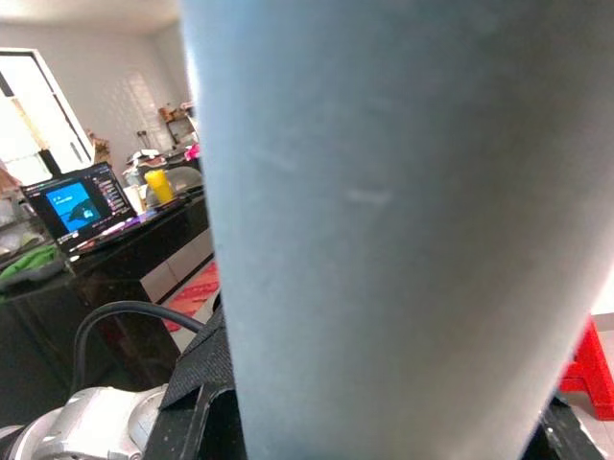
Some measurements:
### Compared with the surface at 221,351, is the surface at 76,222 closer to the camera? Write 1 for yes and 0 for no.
0

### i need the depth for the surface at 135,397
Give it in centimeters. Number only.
25.8

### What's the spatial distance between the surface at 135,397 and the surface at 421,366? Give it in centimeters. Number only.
26.0

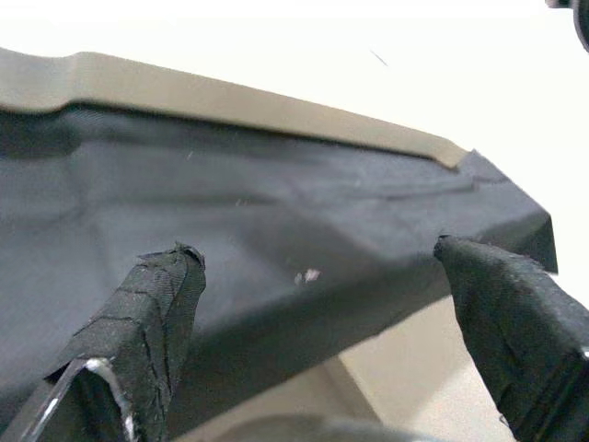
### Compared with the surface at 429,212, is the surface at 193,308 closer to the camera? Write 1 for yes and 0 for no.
1

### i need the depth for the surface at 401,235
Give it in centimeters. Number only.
32.9

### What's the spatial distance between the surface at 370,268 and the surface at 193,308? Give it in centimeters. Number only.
19.3

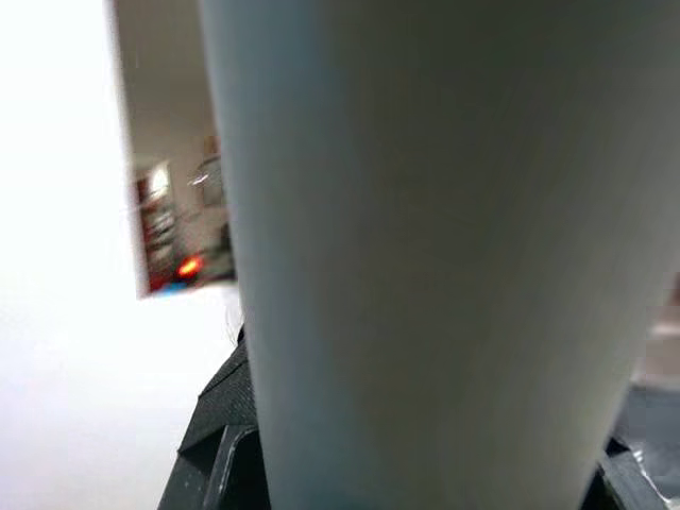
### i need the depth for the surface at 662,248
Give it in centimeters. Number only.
4.2

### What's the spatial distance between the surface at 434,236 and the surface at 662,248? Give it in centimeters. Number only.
2.2

